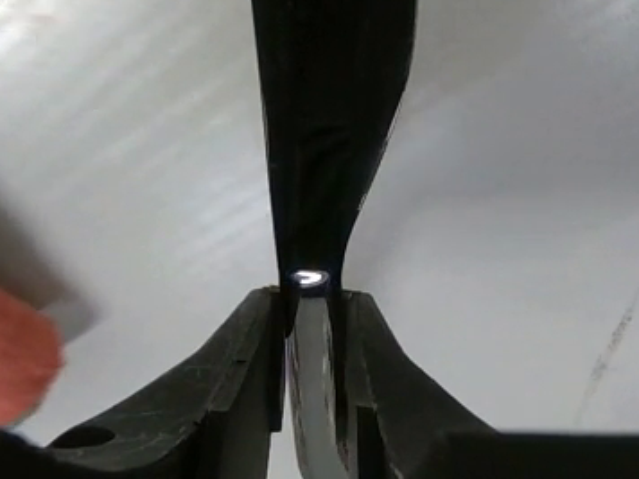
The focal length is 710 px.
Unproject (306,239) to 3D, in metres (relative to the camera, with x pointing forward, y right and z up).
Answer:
(0.124, -0.002, 0.000)

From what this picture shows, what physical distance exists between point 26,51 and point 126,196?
0.040m

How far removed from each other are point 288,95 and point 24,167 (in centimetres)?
9.3

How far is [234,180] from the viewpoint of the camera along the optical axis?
16.8 centimetres

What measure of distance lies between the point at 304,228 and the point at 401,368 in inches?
1.29

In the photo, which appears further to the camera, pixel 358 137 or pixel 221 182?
pixel 221 182

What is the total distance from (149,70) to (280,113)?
6.0 cm

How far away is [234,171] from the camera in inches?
6.57

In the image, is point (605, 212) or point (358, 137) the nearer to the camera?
point (358, 137)

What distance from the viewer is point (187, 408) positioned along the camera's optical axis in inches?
3.44

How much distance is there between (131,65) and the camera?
15.1 centimetres

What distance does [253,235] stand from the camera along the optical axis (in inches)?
7.02

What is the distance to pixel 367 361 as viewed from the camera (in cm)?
10.4

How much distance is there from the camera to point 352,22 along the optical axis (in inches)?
3.63

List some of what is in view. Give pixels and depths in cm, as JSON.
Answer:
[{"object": "knife", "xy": [323, 9], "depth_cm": 9.1}]

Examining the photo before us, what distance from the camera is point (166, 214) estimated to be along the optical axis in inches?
6.88

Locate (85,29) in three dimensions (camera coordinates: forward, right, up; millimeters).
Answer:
(146, -49, 44)
